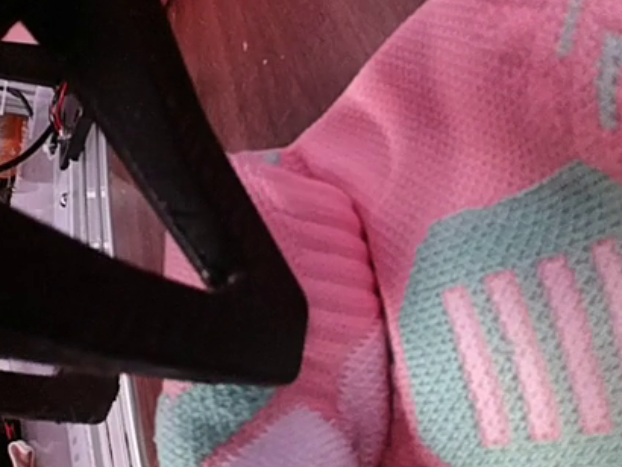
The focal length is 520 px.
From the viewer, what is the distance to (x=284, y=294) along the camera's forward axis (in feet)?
0.23

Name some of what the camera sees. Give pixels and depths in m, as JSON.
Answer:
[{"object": "pink socks", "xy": [559, 340], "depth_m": 0.060}]

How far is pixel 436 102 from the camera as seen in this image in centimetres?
8.0

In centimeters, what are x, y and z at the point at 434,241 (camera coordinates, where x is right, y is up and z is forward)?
(1.9, -0.1, 7.7)

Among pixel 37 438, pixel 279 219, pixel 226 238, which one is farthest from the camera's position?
pixel 37 438

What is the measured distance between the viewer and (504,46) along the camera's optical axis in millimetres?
70

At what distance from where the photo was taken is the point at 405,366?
0.08 meters

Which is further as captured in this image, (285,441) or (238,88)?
(238,88)

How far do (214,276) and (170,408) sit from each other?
2.5 centimetres

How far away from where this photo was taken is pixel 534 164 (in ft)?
0.22

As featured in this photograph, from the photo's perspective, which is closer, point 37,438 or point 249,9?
point 249,9

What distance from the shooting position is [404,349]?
79 mm

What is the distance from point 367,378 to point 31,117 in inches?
26.77

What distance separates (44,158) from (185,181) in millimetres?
438

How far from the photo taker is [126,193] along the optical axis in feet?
0.75

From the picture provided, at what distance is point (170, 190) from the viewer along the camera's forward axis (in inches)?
2.41

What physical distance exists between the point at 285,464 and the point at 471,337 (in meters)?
0.03

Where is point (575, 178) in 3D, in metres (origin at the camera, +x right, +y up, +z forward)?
(0.034, 0.007, 0.061)
